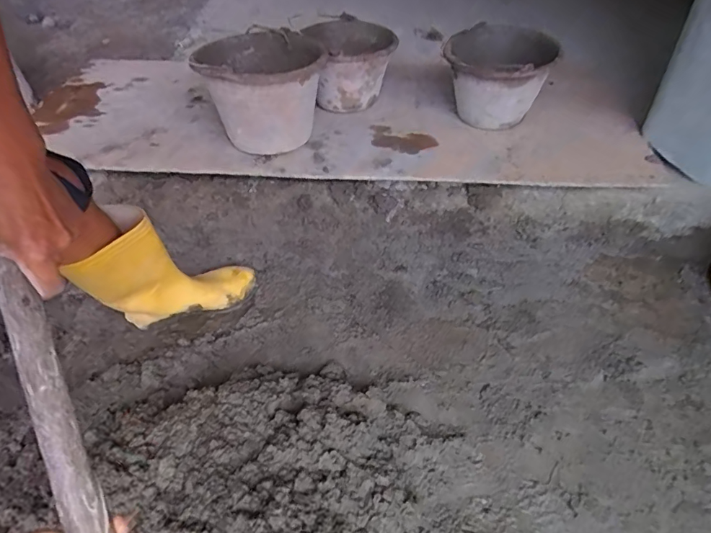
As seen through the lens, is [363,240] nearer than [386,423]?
No

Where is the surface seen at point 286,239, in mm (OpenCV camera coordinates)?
(-156, -61, 1030)

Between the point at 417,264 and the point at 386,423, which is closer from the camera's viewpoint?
the point at 386,423

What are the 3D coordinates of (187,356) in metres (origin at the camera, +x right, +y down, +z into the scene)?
(-0.340, 0.181, 0.918)

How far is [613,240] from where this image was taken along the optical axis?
1041 mm

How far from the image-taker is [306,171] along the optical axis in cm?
95.8

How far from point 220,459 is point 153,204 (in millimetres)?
571

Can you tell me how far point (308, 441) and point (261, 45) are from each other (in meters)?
0.816

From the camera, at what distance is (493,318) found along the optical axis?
978mm

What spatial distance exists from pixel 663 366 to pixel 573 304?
20.3 centimetres

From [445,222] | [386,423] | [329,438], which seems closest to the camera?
[329,438]

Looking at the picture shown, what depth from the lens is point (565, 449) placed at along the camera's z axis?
820mm

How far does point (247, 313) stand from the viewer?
977mm

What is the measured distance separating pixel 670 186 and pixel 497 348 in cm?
52.5

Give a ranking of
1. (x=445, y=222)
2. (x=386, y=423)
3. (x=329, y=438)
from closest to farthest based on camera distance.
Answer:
(x=329, y=438), (x=386, y=423), (x=445, y=222)

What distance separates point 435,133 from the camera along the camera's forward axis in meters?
1.035

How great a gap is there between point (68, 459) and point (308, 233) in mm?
697

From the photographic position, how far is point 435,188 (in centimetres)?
96.7

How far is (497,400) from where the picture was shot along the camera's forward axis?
876 mm

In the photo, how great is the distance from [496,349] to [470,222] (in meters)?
0.272

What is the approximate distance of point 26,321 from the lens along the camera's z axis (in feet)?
1.268

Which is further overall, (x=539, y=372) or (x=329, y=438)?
(x=539, y=372)

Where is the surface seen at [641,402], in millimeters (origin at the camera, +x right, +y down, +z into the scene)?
(544, 259, 865)
